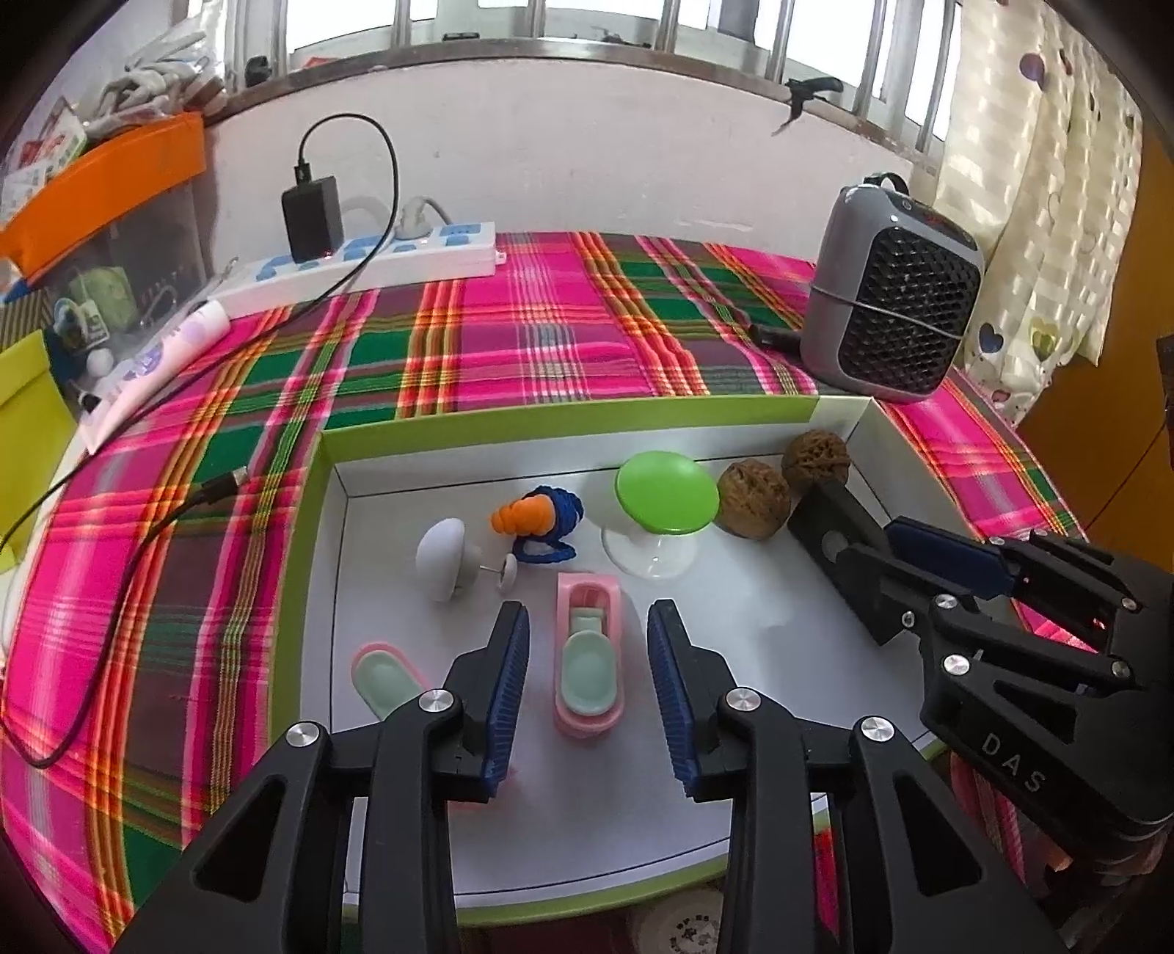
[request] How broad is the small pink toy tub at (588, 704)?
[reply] roughly 0.7 inches
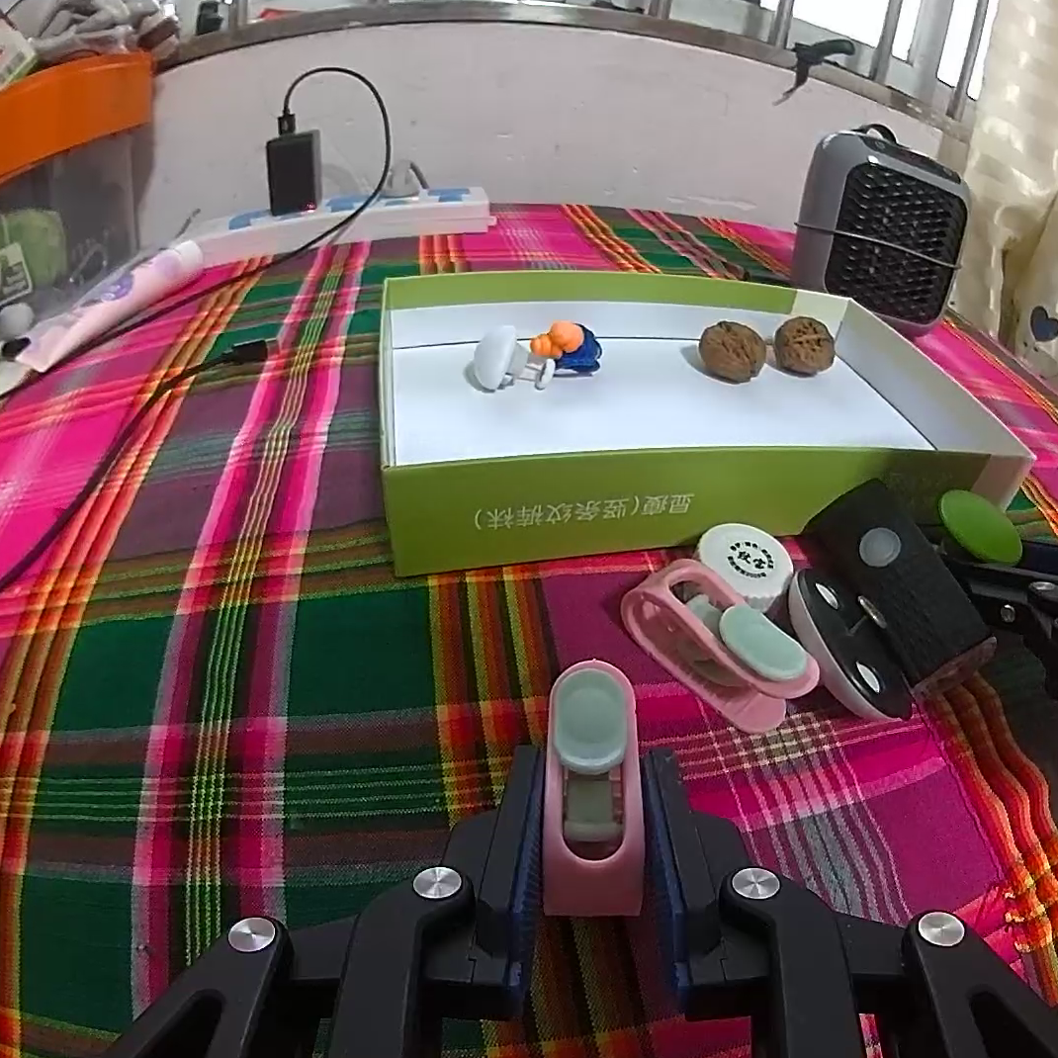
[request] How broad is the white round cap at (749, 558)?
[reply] roughly 1.0 inches
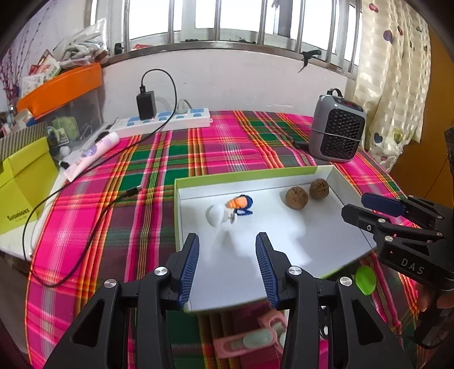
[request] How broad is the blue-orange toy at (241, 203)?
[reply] roughly 1.2 inches
